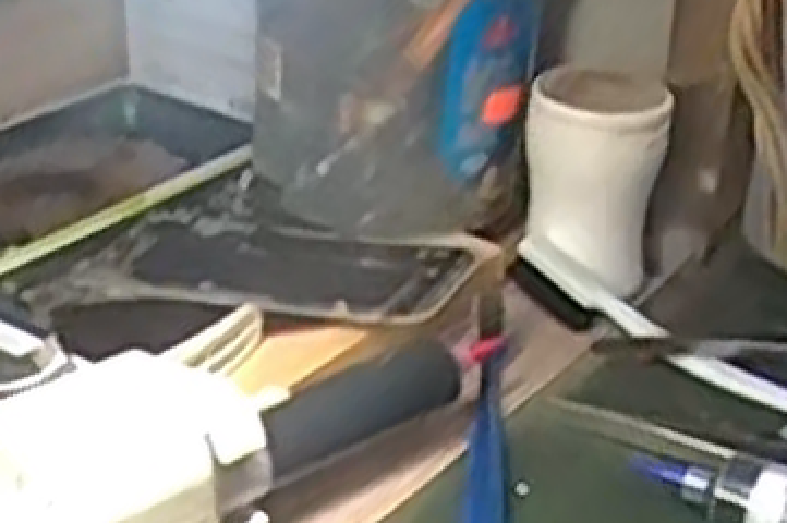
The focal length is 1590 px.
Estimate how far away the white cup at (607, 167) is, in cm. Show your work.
Edge pixels: (645, 77), (606, 290)
True size ≈ 8.5 cm
Size in the image = √((645 − 606)² + (290 − 77)²) = 217 px
Depth = focal length × true size / size in the image = 1590 × 8.5 / 217 = 62.3 cm
